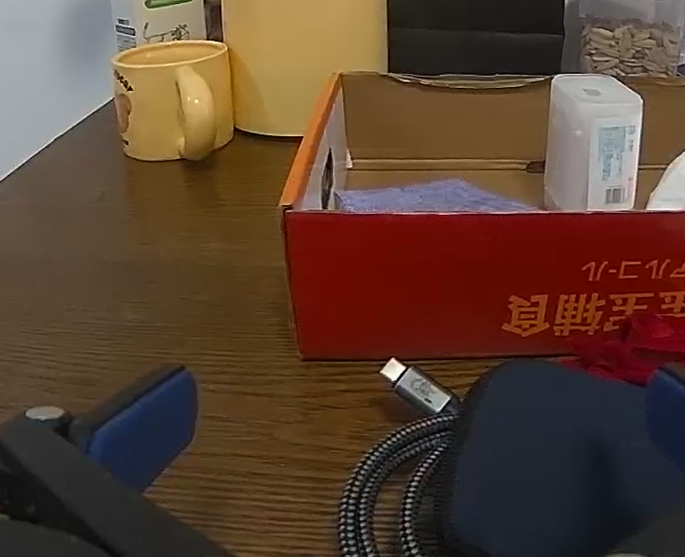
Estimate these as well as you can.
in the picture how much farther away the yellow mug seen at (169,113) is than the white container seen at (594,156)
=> The gap is 6.1 inches.
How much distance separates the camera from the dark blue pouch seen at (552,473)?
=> The dark blue pouch seen at (552,473) sits about 7.2 inches away.
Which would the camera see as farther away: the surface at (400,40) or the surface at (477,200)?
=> Farther: the surface at (400,40)
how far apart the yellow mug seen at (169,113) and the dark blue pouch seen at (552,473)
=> Approximately 16.6 inches.
